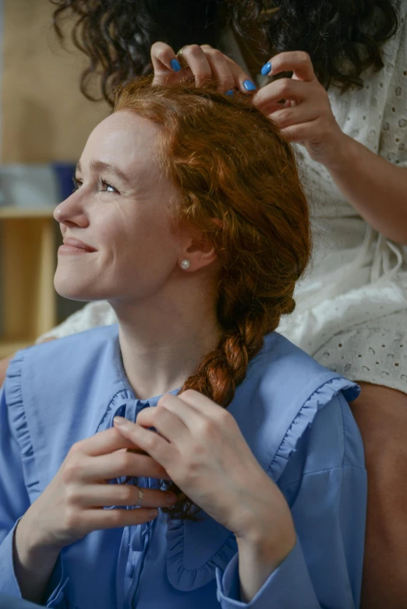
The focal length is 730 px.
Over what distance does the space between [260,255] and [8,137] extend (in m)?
2.12

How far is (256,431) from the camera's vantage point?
870mm

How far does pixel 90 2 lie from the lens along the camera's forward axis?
134cm

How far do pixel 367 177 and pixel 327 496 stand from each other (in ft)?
1.54

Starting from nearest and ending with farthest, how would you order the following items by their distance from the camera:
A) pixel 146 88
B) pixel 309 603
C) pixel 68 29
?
pixel 309 603 < pixel 146 88 < pixel 68 29

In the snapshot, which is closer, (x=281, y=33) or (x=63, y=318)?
(x=281, y=33)

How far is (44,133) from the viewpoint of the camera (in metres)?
2.83

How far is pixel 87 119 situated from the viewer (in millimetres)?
2854

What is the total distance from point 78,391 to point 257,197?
36cm

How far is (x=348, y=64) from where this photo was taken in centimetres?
118

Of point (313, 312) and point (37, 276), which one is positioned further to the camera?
point (37, 276)

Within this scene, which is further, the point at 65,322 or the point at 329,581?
the point at 65,322

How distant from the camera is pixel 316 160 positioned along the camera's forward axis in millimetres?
1042

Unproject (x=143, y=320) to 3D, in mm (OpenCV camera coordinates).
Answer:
(-74, 20, 902)

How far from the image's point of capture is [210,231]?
2.92ft

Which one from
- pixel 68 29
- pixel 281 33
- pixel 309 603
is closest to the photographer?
pixel 309 603

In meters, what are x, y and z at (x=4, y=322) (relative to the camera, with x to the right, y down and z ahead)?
(-0.80, 0.07, 2.96)

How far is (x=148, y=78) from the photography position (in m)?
1.06

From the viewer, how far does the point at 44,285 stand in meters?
2.85

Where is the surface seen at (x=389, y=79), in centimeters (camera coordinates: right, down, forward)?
(30, -36, 117)

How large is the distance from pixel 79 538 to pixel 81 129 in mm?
2257

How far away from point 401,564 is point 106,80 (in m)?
0.94

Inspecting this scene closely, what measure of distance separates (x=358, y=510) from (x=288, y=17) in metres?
0.76
